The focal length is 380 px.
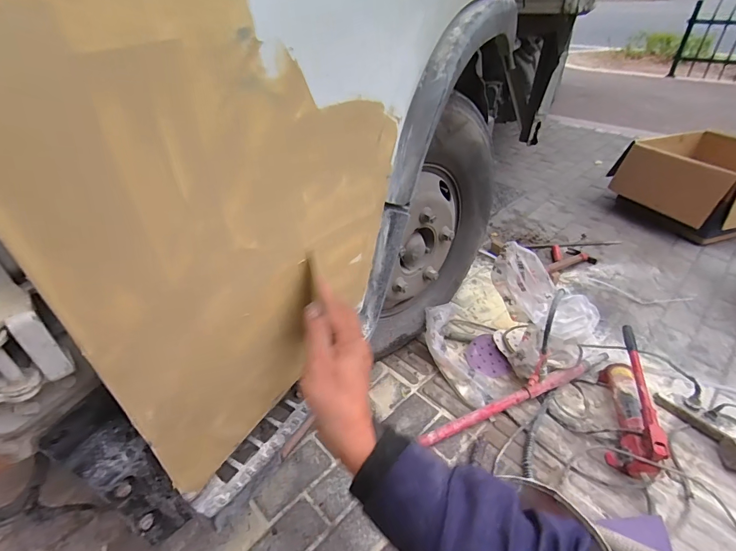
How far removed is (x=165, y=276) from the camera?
0.29m

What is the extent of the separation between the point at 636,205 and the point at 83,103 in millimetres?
2136

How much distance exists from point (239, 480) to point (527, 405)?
2.742 feet

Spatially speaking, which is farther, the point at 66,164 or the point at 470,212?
the point at 470,212

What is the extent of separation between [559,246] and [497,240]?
0.26 m

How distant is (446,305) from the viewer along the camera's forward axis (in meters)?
1.18

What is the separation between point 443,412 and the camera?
3.415ft

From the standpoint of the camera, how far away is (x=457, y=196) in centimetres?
107.8

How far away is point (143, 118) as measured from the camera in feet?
0.81

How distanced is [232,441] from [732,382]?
1.34 m

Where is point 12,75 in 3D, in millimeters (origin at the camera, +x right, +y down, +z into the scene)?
(-179, -101, 193)

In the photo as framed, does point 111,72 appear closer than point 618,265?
Yes

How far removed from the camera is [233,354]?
39.1 centimetres

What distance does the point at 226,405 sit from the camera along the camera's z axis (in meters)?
0.41

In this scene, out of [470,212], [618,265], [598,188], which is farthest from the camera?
[598,188]

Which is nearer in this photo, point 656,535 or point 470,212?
point 656,535

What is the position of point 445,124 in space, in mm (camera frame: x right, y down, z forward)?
(180, -350, 889)

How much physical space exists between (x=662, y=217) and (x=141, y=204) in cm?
204.2

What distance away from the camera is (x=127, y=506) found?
0.38 metres

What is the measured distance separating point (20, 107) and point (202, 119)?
10.5 centimetres

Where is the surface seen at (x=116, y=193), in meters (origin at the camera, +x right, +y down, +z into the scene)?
(-0.163, -0.053, 0.248)

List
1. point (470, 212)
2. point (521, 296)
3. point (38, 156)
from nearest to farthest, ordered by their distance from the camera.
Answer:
point (38, 156)
point (521, 296)
point (470, 212)

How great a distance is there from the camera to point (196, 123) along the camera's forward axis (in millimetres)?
278
